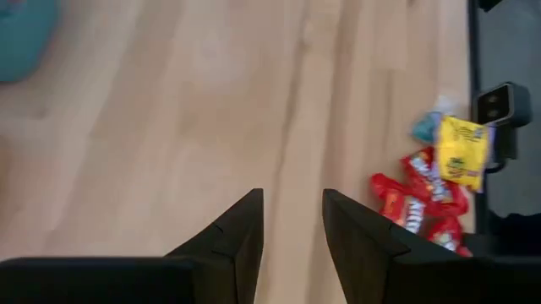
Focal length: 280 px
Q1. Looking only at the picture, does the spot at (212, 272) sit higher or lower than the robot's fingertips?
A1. Lower

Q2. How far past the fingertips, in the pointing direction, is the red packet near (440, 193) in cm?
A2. 16.6

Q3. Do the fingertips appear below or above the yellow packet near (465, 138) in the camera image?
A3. Below

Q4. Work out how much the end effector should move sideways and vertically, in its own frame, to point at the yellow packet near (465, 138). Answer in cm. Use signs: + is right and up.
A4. [20.6, -3.1]

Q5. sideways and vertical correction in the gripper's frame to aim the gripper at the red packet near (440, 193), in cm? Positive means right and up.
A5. [17.1, -8.4]

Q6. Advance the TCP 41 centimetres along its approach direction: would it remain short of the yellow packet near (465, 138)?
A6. No

